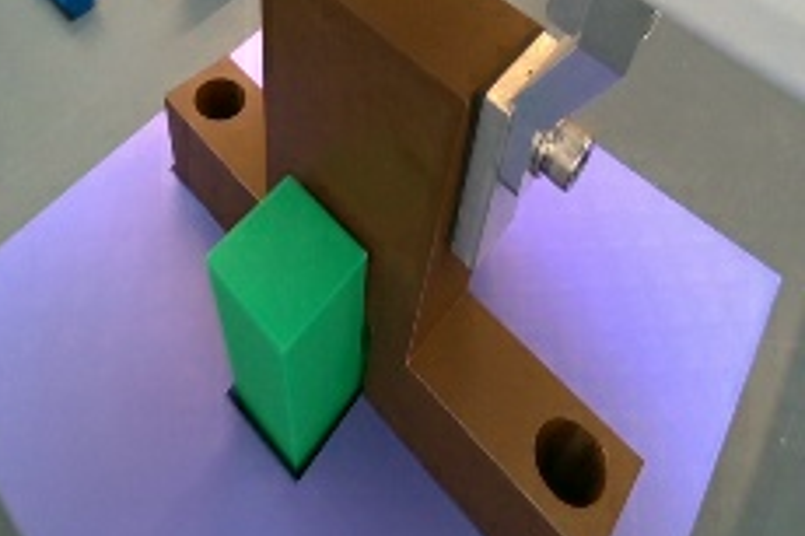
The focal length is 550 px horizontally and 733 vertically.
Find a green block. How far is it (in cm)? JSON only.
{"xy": [288, 285], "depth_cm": 13.6}
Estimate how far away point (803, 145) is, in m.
0.317
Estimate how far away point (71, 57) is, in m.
0.339
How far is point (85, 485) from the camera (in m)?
0.167
